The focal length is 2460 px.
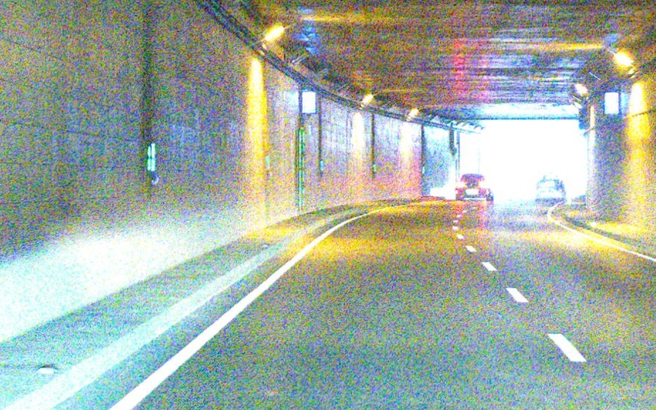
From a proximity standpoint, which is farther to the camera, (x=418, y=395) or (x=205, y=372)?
(x=205, y=372)

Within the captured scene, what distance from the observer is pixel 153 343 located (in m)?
19.6

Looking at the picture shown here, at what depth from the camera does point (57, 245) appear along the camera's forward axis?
64.5 ft

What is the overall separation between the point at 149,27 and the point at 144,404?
436 inches

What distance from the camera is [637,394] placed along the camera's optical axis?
16.5 m

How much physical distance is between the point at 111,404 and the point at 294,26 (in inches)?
1417

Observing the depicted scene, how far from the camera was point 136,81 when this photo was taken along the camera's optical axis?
81.6 feet

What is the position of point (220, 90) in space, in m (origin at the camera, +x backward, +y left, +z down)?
(-35.44, 1.54, -1.62)

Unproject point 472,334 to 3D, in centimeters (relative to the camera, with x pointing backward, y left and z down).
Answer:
(-2217, -130, 116)

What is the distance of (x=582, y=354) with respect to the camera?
20.0m

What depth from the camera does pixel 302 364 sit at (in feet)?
60.9

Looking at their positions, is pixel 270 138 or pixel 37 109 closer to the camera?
pixel 37 109

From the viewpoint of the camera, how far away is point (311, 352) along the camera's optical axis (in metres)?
20.0

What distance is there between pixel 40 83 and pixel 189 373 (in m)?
2.65

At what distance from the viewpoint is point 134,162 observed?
24.9 meters

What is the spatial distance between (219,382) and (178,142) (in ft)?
39.4

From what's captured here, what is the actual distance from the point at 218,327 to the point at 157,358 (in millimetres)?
3546

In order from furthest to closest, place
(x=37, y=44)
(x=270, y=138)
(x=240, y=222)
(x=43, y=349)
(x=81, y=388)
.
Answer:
(x=270, y=138)
(x=240, y=222)
(x=37, y=44)
(x=43, y=349)
(x=81, y=388)

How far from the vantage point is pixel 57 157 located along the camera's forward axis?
19661mm

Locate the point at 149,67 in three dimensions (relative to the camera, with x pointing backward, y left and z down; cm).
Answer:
(-2622, 188, -145)

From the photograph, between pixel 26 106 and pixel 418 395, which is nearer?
pixel 418 395

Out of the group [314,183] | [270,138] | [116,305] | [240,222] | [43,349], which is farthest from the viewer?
[314,183]

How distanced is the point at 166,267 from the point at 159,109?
75.1 inches
